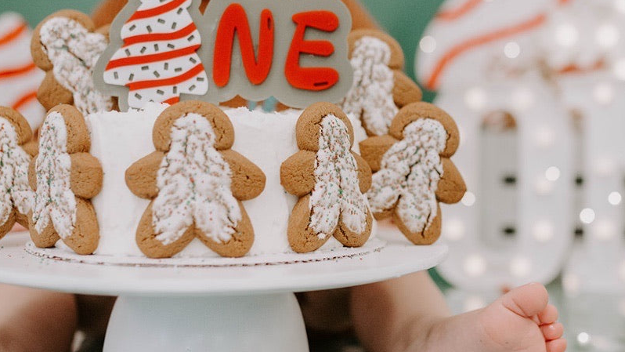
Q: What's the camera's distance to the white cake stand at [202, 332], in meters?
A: 0.647 m
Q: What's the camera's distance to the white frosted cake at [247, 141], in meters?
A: 0.646 m
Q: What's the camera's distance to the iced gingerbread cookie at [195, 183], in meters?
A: 0.620 m
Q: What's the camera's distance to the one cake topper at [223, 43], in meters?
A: 0.685 m
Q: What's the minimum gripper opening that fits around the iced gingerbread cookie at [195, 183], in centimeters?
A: 7.8 cm
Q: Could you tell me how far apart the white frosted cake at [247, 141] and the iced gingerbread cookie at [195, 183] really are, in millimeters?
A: 46 mm
